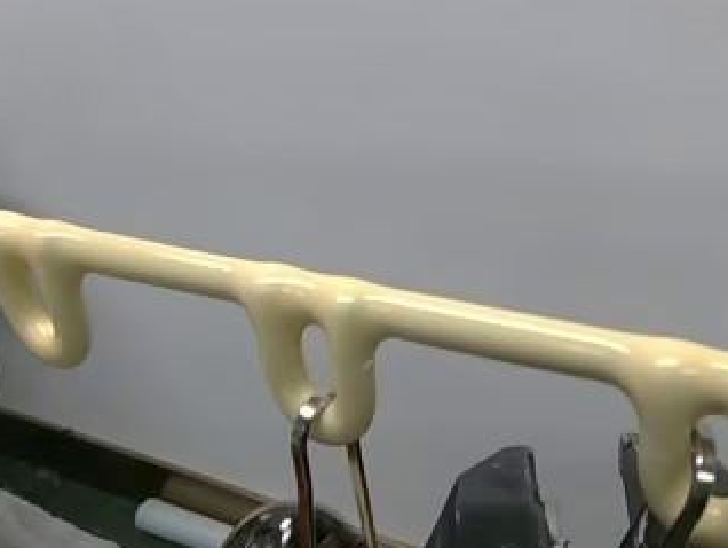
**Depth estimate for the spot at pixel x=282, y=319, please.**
about 9.0 cm

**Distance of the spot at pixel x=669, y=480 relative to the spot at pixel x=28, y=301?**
about 7.3 cm

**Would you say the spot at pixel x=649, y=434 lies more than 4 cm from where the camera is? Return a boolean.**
true

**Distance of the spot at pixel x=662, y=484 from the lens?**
about 7.2 cm

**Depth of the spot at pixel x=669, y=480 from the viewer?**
about 7.2 cm

